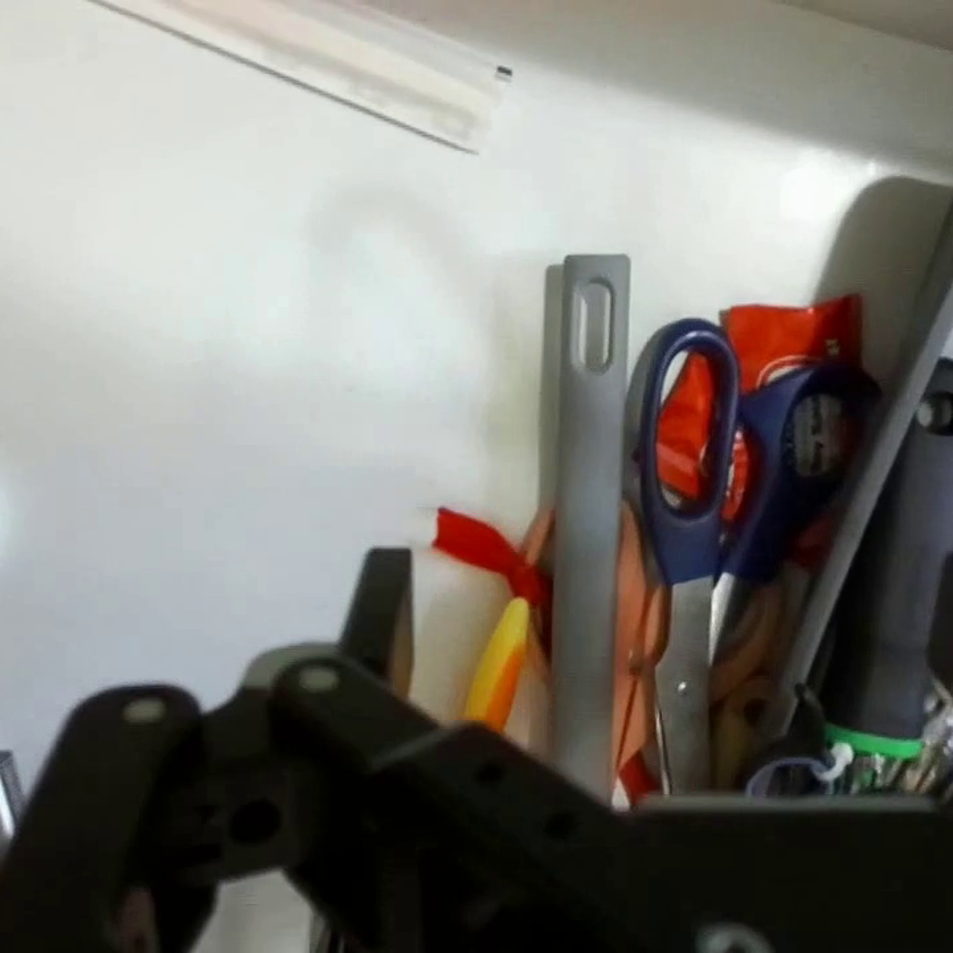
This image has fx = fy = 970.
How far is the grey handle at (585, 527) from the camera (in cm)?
29.3
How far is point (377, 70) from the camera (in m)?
0.292
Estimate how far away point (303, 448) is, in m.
0.312
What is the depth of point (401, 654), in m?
0.137
